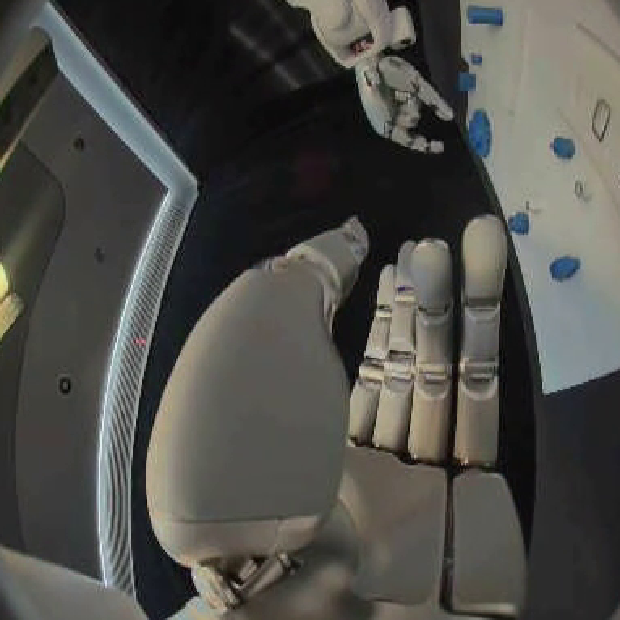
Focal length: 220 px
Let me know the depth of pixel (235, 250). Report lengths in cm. Close to 118.4 centimetres.
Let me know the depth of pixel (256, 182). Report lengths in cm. Close to 128.7 centimetres.
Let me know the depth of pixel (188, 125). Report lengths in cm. Close to 145.7 centimetres.
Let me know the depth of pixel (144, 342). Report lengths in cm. Close to 133.9 centimetres.
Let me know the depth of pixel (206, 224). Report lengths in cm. Close to 149.3 centimetres.
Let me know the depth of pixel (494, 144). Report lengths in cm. Close to 20.3 centimetres.
